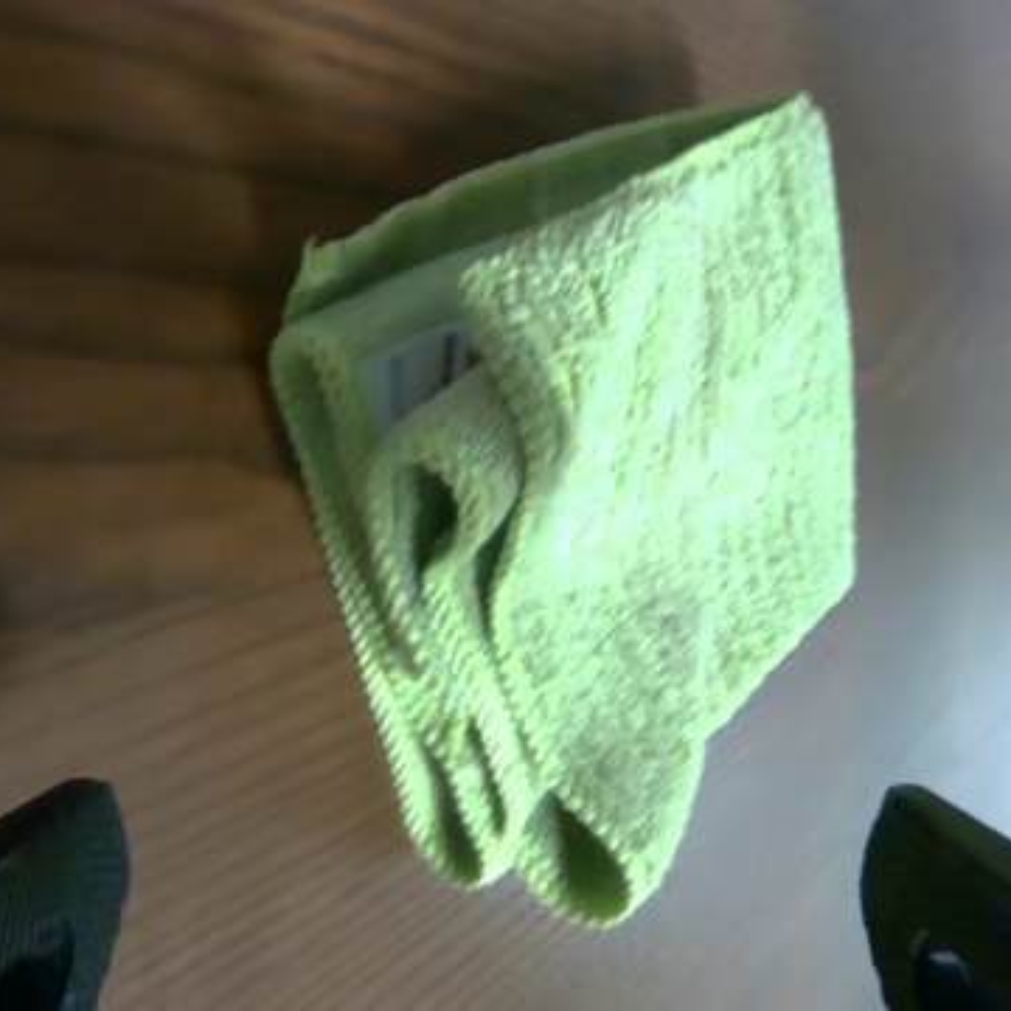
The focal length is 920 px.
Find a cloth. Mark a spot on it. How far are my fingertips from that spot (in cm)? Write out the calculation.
Where the fingertips would meet: at (477, 830), depth ≈ 9.5 cm
Cloth: at (588, 515), depth ≈ 15.9 cm
Ahead = object depth - fingertip depth = 15.9 - 9.5 = 6.4 cm
Right of the fingertips ≈ 1.9 cm
Down from the fingertips ≈ -3.2 cm
Straight-line distance = sqrt(ahead^2 + right^2 + down^2) = sqrt(6.4^2 + 1.9^2 + (-3.2)^2) = 7.4 cm
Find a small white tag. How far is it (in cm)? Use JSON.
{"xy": [414, 366], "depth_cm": 13.5}
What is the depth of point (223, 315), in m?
0.136
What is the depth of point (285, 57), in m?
0.142
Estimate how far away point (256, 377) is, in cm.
14.1
